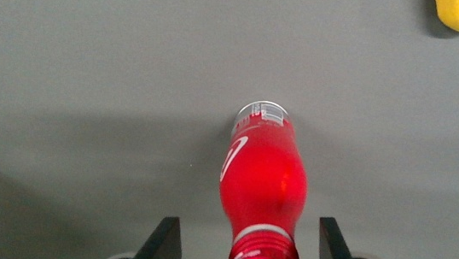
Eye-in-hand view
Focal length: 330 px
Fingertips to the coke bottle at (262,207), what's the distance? It's 0.017m.
